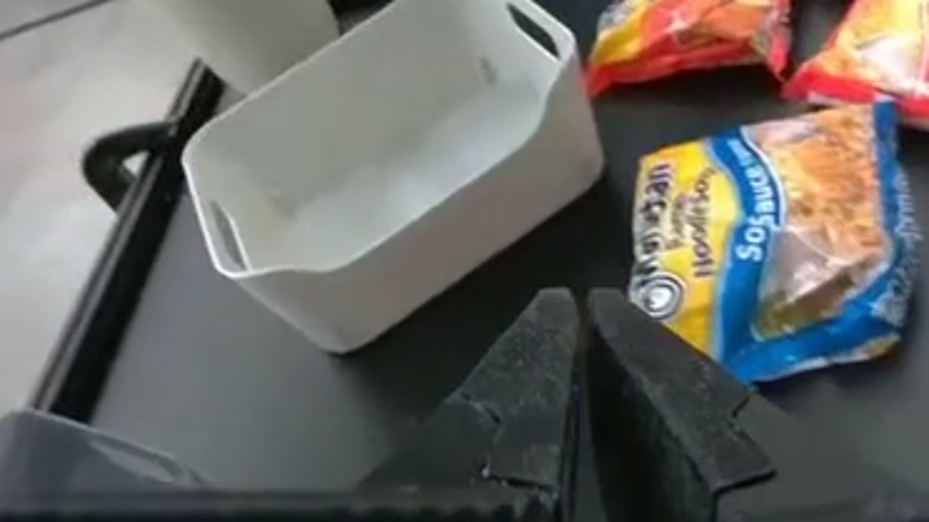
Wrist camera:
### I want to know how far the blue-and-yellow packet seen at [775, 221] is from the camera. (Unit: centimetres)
I'd estimate 31.8cm.

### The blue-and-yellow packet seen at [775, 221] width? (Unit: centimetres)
Around 11.1cm, I'd say.

